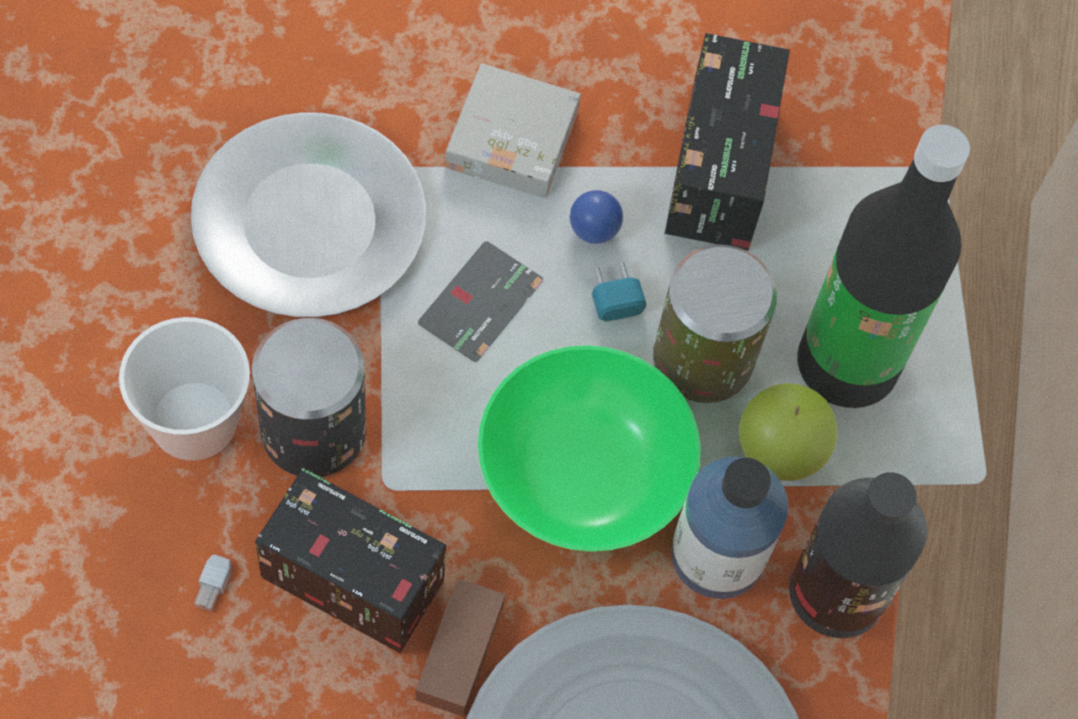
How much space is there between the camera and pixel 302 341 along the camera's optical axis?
141.4 centimetres

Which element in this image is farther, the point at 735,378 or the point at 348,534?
the point at 735,378

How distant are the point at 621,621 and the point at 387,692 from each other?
0.540ft

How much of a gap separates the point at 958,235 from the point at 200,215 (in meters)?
0.55

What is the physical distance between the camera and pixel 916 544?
1352 mm

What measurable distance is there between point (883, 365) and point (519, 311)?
0.879ft

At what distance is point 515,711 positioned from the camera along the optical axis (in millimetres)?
1416

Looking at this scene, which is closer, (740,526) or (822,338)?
(740,526)

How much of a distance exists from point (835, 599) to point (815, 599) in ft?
0.08

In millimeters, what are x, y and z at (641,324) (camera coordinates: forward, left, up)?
(1558, -75, 26)

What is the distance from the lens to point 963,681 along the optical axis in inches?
89.44

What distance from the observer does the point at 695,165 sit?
5.026 ft

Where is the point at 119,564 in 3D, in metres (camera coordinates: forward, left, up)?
(1.455, 0.286, -0.140)

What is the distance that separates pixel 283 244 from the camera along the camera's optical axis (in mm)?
1564

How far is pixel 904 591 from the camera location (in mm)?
2312

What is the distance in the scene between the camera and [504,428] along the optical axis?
1.49 metres
